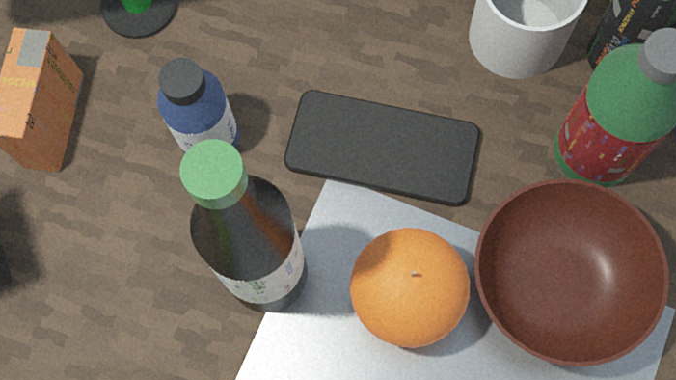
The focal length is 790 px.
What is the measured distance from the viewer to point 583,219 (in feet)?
1.905

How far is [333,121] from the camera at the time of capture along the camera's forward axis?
0.621m

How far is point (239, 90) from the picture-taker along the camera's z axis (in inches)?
25.26

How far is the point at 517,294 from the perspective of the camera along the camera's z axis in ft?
1.892

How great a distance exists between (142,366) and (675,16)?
17.45 inches

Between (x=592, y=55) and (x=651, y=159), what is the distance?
9.3 cm

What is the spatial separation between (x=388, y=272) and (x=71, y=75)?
0.999 feet

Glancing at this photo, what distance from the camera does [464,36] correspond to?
650 millimetres

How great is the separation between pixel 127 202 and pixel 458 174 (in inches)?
10.12

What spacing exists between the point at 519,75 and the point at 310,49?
16.9 centimetres

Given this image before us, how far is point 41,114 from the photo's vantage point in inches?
22.88

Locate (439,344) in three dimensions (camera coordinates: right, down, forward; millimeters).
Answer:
(73, 112, 572)

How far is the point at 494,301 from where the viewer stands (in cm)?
55.8

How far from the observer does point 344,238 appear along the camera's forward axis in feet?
1.964

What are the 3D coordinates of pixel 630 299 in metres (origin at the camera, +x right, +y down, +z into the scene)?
(0.206, 0.077, 0.560)

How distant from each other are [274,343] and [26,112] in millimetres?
243

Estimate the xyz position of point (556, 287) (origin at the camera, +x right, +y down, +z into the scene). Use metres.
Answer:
(0.159, 0.071, 0.578)

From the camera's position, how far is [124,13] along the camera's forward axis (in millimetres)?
658
